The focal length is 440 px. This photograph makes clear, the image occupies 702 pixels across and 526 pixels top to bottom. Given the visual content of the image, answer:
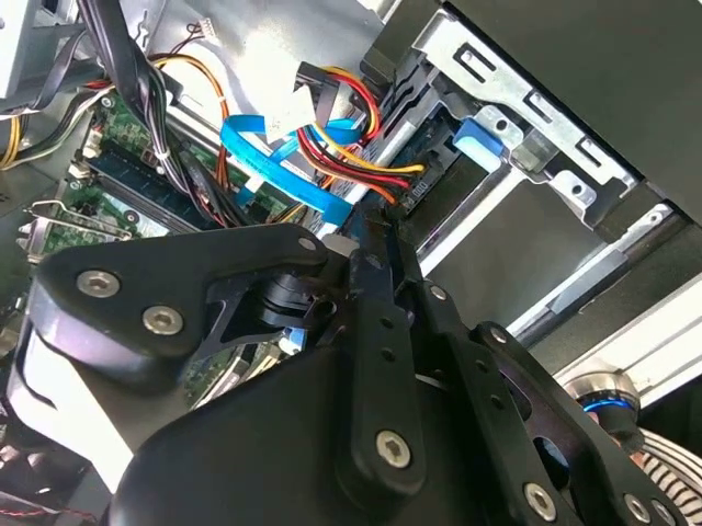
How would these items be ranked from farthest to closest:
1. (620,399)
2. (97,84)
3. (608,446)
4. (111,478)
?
(620,399), (97,84), (608,446), (111,478)

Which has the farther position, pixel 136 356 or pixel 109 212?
pixel 109 212

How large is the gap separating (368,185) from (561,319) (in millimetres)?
86

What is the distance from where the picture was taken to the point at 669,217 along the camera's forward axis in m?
0.139

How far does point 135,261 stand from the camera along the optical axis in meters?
0.078

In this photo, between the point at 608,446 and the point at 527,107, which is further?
the point at 527,107

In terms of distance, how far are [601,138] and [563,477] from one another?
93 mm

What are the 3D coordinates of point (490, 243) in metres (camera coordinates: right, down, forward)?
(0.084, -0.010, 0.258)

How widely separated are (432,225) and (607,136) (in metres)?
0.064

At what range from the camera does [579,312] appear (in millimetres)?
155

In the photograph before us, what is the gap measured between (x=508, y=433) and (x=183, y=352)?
0.186 ft

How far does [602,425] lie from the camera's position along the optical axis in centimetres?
37.4

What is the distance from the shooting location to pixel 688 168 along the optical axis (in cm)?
12.6

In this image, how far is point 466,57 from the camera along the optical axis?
0.392 ft

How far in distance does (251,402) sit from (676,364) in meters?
0.461

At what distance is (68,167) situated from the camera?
32.1cm

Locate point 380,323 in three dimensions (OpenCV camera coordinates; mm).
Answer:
(6, 13, 89)

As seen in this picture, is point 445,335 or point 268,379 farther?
point 445,335

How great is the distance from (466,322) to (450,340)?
150 mm

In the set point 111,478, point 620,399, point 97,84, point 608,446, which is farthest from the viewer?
point 620,399

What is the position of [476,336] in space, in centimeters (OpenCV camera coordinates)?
(3.4, 2.0, 11.6)

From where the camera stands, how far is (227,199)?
0.839 ft

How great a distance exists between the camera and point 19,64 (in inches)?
5.45
